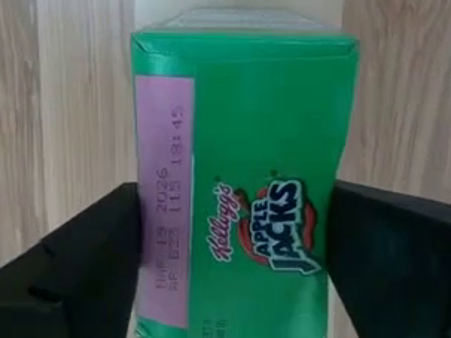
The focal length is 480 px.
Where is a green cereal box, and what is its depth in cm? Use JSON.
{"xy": [243, 72], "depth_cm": 8.9}
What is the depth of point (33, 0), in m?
0.211
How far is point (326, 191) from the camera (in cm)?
9.3
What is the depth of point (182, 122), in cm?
9.2
